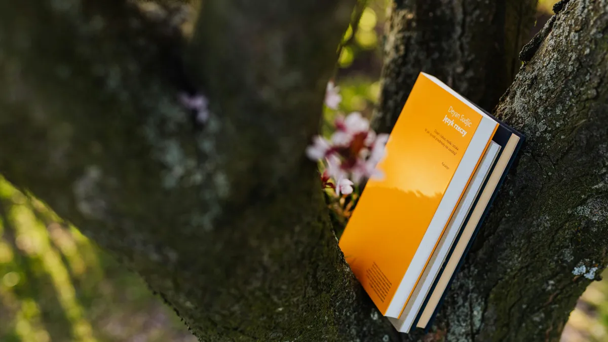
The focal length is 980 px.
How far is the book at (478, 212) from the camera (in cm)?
86.9
